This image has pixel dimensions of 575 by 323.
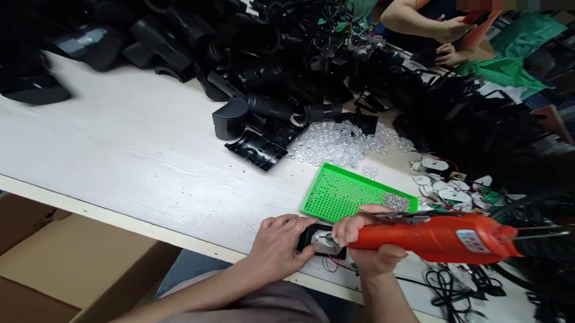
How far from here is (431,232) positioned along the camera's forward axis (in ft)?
0.462

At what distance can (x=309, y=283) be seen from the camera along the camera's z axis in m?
0.303

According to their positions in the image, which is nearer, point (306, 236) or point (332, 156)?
point (306, 236)

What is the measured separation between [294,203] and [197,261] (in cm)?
26.9

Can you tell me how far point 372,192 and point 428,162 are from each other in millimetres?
210

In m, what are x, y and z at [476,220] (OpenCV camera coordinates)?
(0.131, 0.055, 0.120)

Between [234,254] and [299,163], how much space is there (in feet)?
0.854

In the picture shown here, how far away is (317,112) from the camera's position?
0.438 metres

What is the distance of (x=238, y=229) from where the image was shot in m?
0.324

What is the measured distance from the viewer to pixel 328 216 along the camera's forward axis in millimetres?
364

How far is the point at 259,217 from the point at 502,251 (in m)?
0.306

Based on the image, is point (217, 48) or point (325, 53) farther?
point (325, 53)

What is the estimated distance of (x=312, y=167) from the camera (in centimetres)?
42.5

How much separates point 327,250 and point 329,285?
85 mm

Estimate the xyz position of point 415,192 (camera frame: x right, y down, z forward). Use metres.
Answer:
(0.330, 0.105, 0.453)

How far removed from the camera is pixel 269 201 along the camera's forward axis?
0.360 m

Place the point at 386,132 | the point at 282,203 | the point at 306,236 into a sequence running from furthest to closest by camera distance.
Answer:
1. the point at 386,132
2. the point at 282,203
3. the point at 306,236

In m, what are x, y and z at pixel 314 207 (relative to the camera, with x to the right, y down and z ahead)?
(0.056, 0.125, 0.367)

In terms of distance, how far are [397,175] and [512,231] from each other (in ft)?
1.258

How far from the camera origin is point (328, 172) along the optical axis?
40.9 cm

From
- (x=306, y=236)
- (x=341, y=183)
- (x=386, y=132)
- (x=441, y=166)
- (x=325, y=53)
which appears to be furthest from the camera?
(x=325, y=53)

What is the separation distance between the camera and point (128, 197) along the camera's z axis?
0.314 meters

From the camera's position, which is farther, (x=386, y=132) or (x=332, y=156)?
(x=386, y=132)
